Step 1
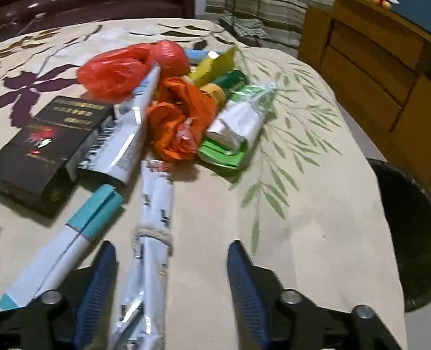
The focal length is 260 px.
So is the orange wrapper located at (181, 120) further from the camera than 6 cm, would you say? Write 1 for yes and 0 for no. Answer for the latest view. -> 1
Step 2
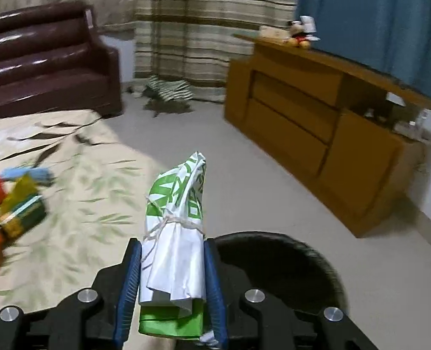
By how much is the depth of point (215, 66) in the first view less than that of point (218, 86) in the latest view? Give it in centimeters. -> 202.7 cm.
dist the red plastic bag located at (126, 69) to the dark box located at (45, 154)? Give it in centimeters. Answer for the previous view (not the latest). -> ~10.0 cm.
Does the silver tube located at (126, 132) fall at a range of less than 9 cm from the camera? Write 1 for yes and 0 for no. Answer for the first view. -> 0
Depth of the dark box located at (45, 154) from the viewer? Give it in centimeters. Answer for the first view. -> ~13.0 cm.
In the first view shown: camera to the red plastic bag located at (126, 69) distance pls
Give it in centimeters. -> ~19.1 cm.
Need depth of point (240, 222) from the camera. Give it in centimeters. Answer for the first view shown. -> ~14.1 cm.
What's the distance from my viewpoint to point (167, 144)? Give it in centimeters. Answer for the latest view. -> ~161.8 cm.
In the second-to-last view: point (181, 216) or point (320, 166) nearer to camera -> Point (181, 216).
